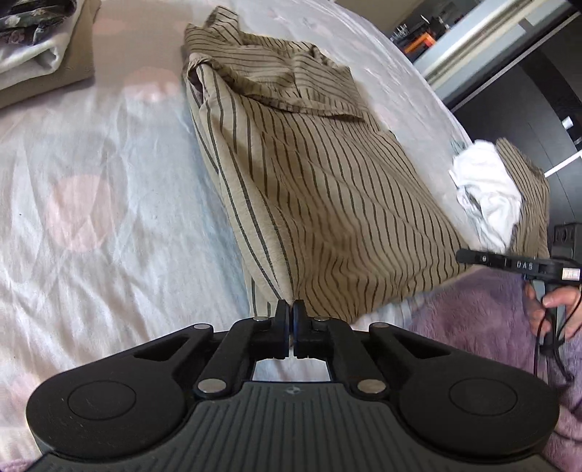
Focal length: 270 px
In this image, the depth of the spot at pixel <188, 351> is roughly 3 inches.
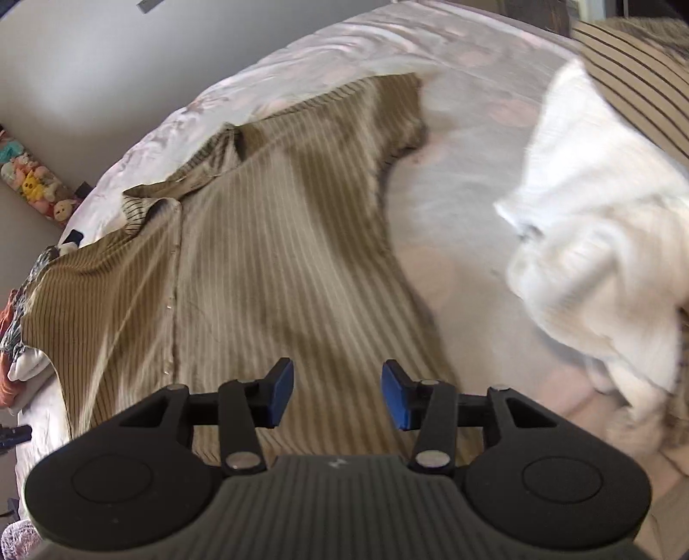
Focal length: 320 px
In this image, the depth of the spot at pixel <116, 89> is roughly 51 inches.
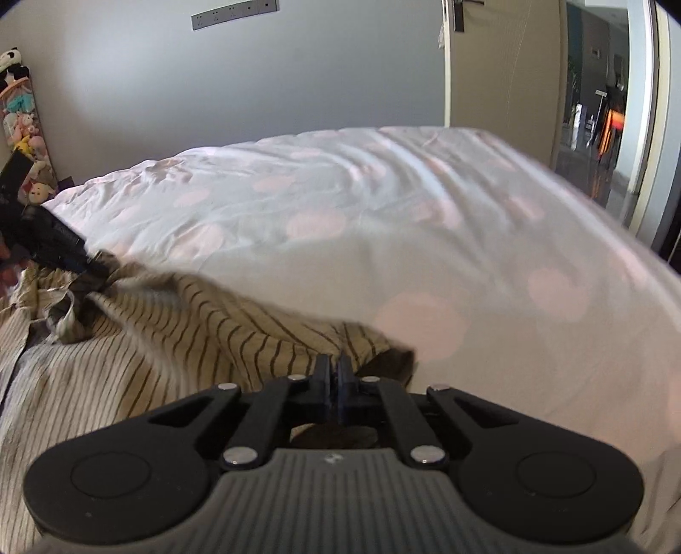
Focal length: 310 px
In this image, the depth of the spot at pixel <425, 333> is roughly 9 inches.
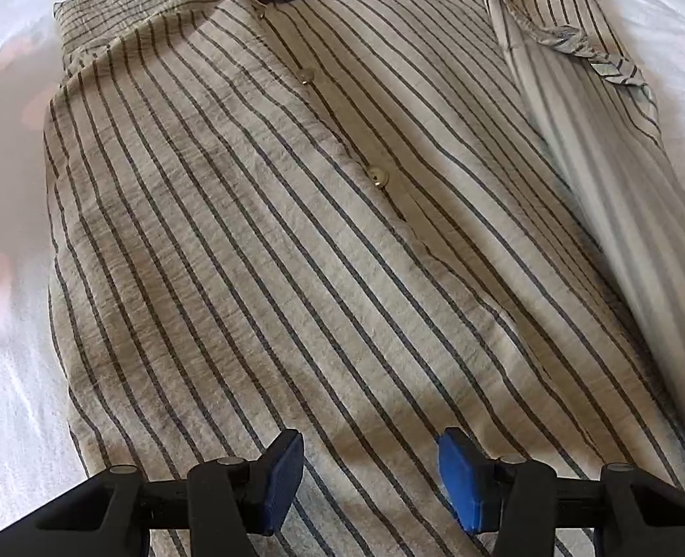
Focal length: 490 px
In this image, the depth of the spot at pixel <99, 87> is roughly 11 inches.
